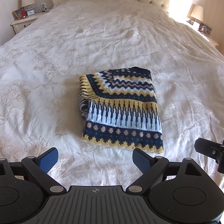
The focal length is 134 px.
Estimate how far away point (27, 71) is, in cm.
44.4
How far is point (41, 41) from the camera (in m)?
0.584
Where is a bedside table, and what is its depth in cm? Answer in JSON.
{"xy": [25, 19], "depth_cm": 117.4}
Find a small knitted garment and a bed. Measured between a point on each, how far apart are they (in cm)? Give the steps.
Small knitted garment: pixel (119, 111), depth ~ 30.5 cm
Bed: pixel (43, 71), depth ~ 44.5 cm
Gap in the image plane ~ 29.3 cm
Depth gap = 44.5 - 30.5 = 14.0 cm
Total distance = sqrt(gap in the image plane**2 + depth gap**2) = sqrt(29.3**2 + 14.0**2) = 32.5 cm
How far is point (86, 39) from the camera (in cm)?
57.4
